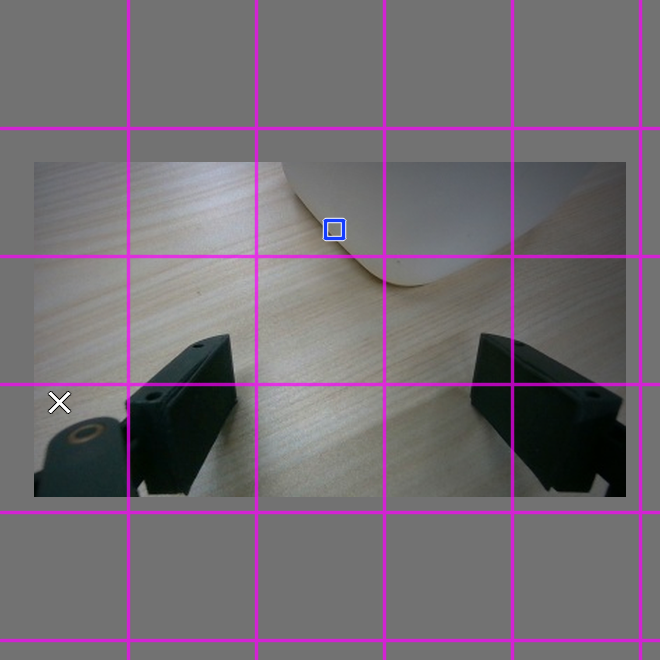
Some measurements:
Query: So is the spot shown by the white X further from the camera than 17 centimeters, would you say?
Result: no
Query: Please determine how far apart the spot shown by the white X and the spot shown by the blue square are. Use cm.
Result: about 11.8 centimeters
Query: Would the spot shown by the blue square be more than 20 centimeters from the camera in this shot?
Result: no
